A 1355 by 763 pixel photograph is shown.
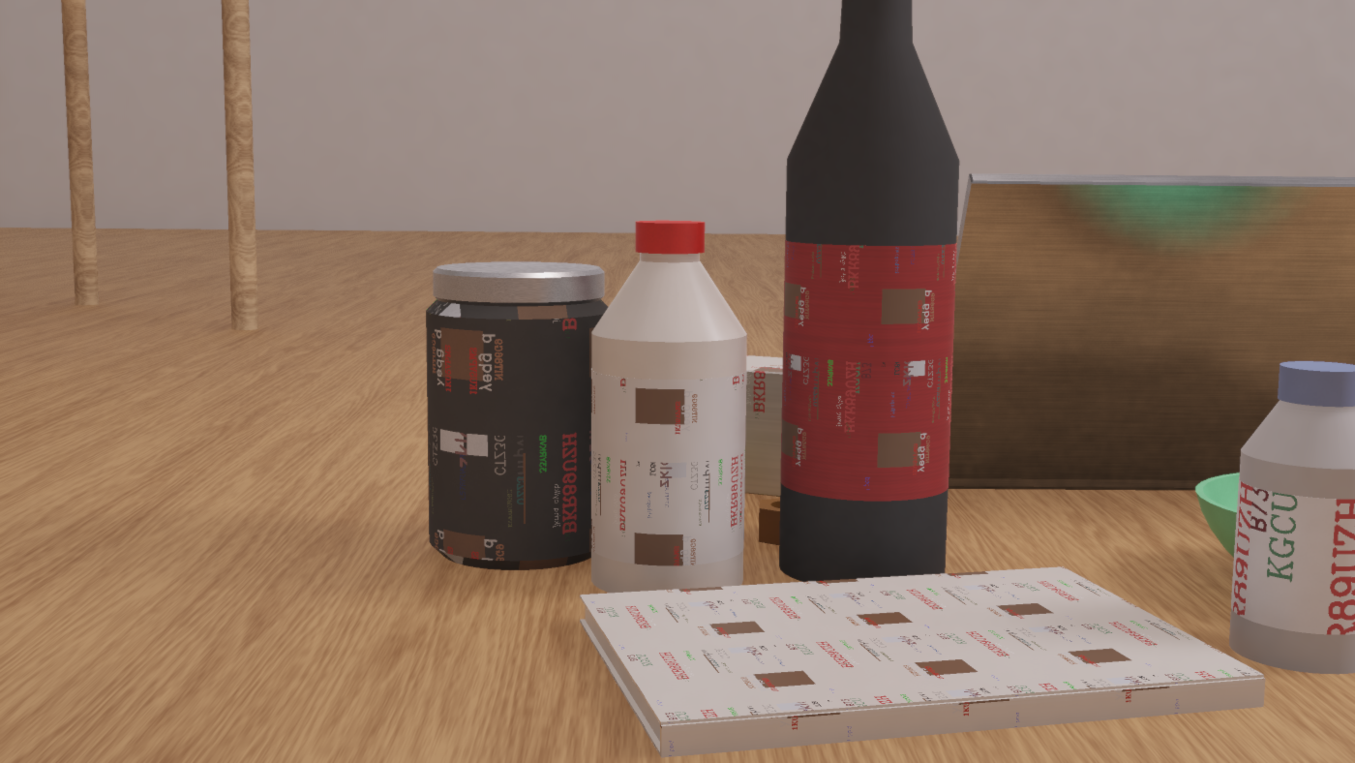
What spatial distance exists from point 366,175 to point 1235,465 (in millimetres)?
3339

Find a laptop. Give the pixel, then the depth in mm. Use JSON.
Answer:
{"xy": [1137, 321], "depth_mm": 800}

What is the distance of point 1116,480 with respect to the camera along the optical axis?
880 mm

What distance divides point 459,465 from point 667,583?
0.113 meters

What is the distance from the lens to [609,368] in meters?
0.649

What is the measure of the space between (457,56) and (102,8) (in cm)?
90.5

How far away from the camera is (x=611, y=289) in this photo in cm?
222.0

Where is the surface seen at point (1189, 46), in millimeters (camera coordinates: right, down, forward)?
(1318, -860, 3948)

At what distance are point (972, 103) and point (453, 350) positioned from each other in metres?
3.458

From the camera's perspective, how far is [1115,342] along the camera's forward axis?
0.809 metres

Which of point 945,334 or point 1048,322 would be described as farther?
point 1048,322

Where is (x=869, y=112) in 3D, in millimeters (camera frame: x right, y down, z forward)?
(81, -114, 649)

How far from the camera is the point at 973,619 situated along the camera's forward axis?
23.25 inches

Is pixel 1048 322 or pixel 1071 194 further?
pixel 1048 322

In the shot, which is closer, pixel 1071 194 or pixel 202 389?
pixel 1071 194

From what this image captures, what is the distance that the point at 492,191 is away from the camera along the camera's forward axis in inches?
156.44

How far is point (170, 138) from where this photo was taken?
3942 millimetres

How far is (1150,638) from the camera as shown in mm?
568
